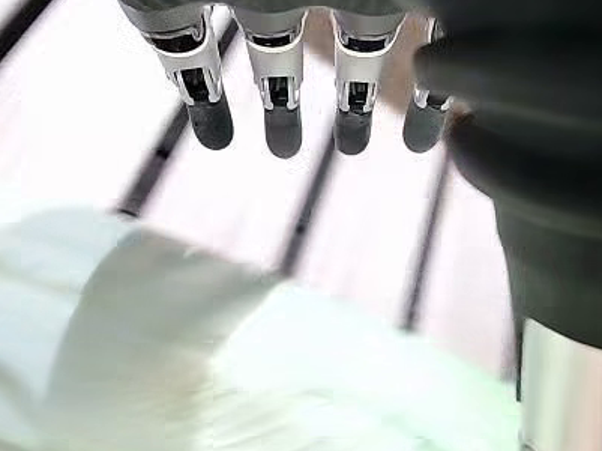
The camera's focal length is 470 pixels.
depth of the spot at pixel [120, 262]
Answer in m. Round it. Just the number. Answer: 0.20
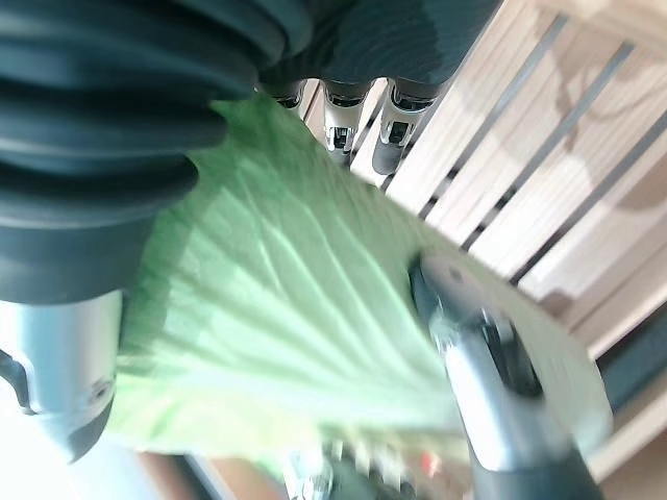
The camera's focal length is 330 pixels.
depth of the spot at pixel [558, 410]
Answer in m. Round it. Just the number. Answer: 0.11
